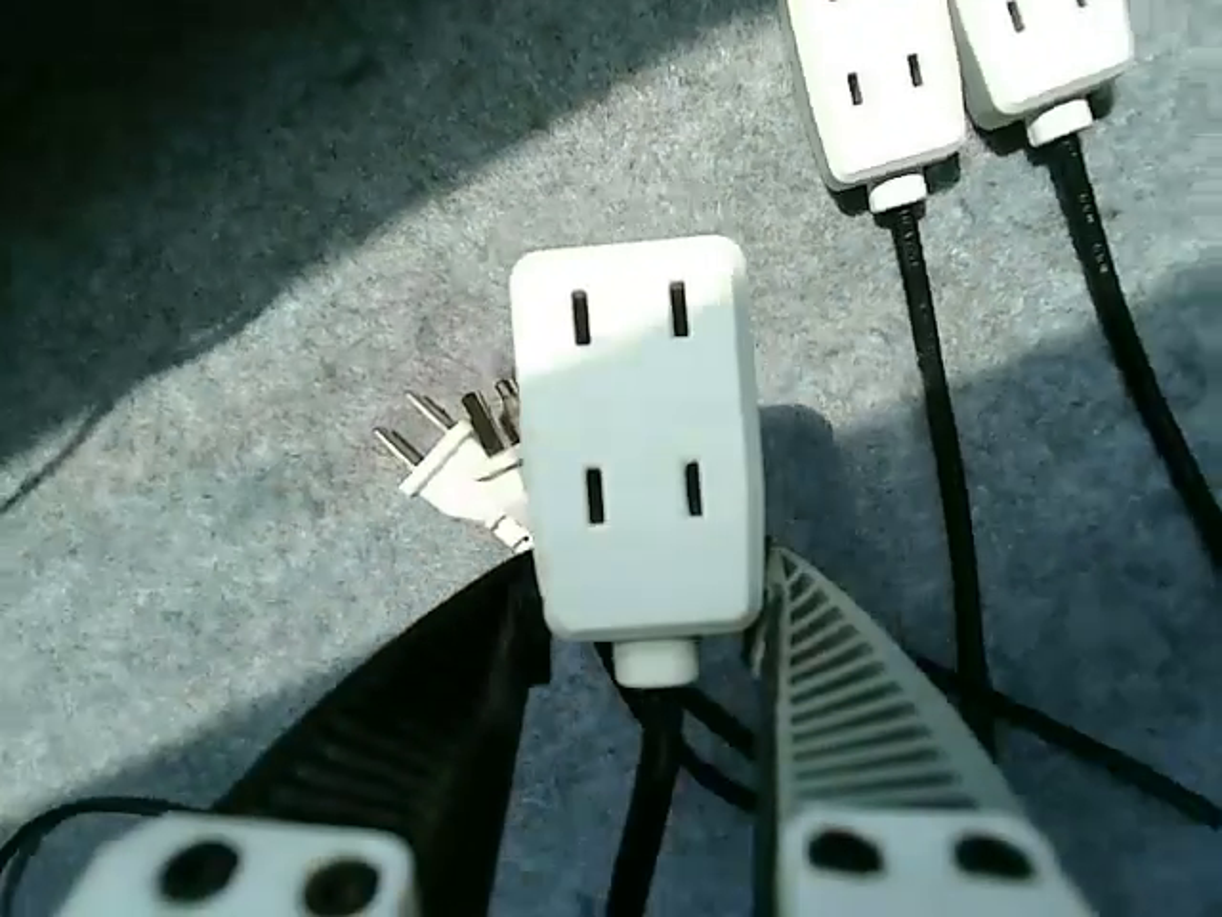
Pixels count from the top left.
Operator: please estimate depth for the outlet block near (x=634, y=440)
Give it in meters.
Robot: Somewhere near 0.114 m.
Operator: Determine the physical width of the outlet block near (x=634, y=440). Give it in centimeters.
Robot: It's about 3.2 cm across.
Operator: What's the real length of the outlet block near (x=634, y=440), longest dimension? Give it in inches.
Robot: 2.1 in.
